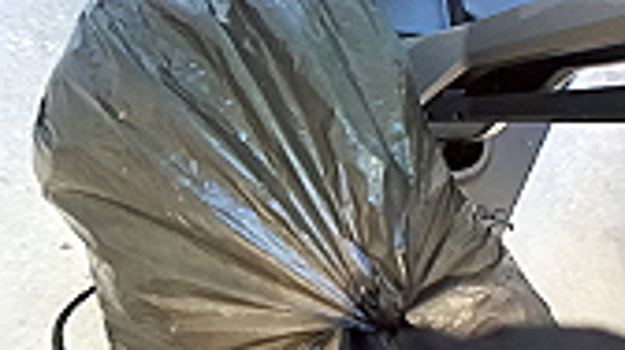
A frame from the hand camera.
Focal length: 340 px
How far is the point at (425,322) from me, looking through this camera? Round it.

12 centimeters.

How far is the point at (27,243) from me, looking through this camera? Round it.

61 centimeters.

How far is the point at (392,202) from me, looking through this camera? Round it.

13 centimeters.

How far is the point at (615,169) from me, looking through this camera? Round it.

117 centimeters.

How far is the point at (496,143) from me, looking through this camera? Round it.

51 centimeters.

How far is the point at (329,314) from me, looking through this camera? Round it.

11 centimeters.

